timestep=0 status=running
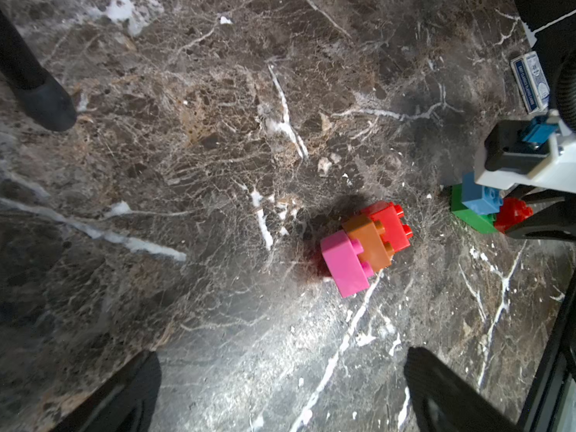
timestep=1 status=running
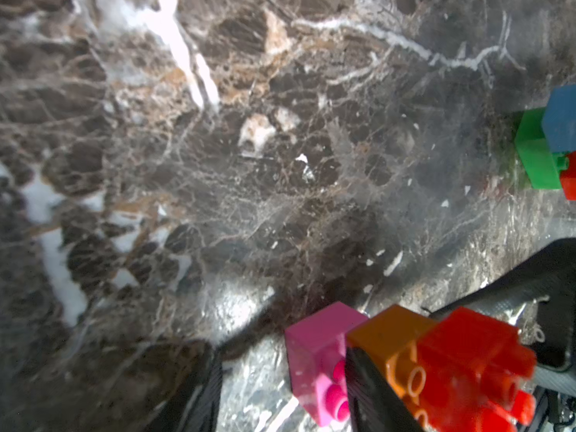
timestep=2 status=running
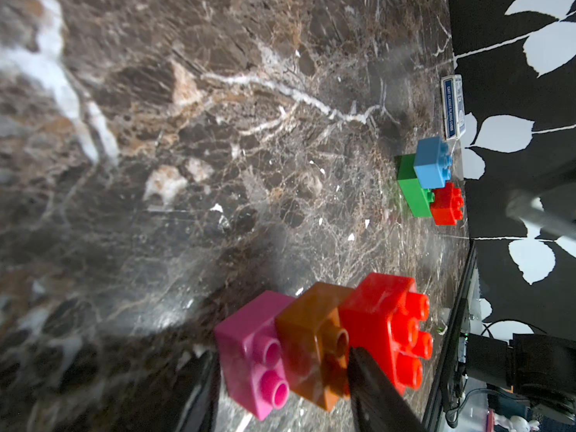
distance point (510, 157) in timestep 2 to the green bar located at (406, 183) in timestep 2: 0.482 m
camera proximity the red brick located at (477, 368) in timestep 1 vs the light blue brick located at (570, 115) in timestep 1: the red brick
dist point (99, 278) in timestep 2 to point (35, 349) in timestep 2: 0.020 m
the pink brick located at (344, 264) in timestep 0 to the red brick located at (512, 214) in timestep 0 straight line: 0.239 m
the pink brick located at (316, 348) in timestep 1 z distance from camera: 0.098 m
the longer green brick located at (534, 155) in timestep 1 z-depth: 0.223 m
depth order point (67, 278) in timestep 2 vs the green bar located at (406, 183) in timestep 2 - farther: the green bar located at (406, 183) in timestep 2
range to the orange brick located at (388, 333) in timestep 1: 0.099 m
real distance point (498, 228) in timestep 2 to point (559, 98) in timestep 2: 0.270 m
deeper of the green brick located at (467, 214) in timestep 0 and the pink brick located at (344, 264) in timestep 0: the green brick
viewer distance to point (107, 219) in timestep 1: 0.075 m
